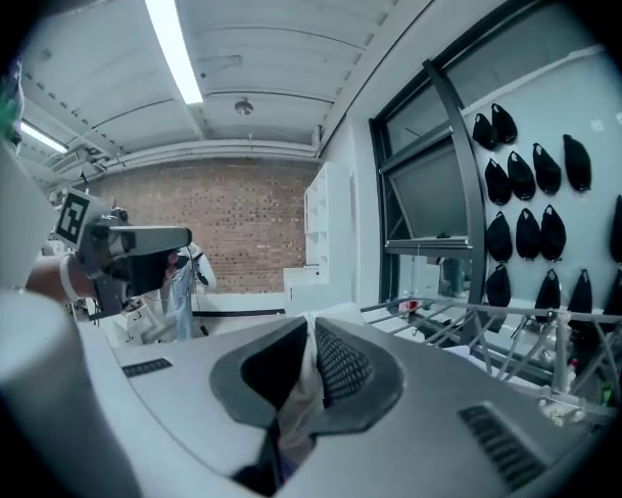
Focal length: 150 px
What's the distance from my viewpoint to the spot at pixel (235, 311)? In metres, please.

2.237m

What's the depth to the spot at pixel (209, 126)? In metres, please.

1.693m

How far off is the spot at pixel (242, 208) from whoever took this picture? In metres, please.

2.249m

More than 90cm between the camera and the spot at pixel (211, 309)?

Yes

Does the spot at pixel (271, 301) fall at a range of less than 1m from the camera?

No

